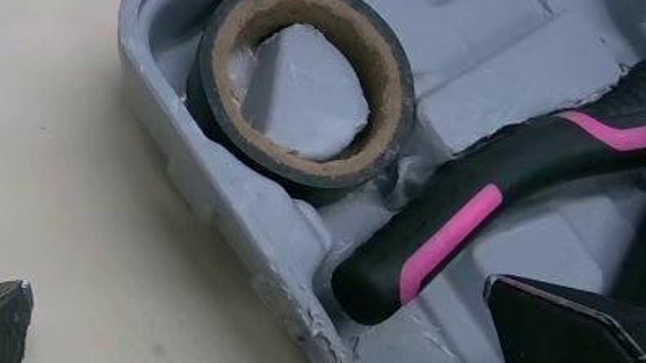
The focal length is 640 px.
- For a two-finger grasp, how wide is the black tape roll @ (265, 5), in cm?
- around 4.0cm
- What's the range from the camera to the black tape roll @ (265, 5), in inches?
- around 4.3in
